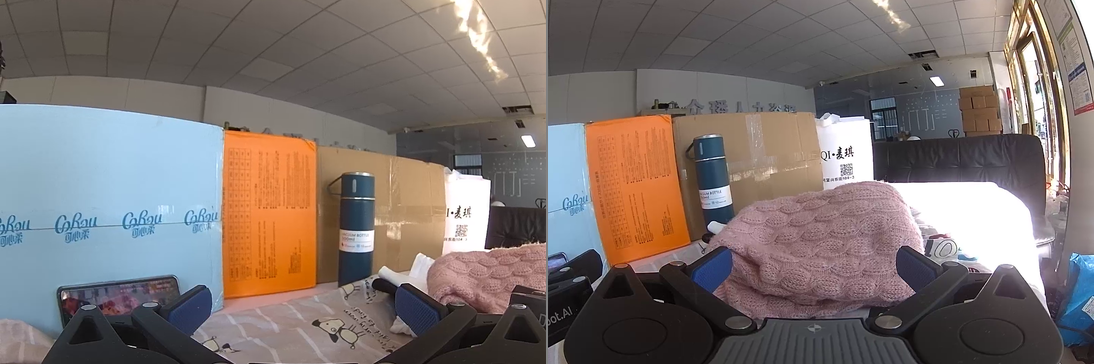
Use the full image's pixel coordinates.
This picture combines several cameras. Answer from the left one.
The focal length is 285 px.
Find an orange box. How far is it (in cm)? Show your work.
Position in the image: (270, 215)
Endpoints: (269, 294), (270, 134)
Size in the image = sqrt((270 - 269)^2 + (294 - 134)^2) = 160 px
Physical size: about 27.7 cm
Depth = focal length * physical size / size in the image = 285 * 27.7 / 160 = 49.3 cm
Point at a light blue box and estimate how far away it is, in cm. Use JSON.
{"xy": [107, 215], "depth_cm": 25.9}
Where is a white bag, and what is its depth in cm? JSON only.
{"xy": [465, 219], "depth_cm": 78.3}
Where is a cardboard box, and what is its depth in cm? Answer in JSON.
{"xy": [410, 208], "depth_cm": 63.6}
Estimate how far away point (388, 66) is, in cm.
297.5
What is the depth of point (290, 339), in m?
0.269
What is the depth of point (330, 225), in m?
0.539
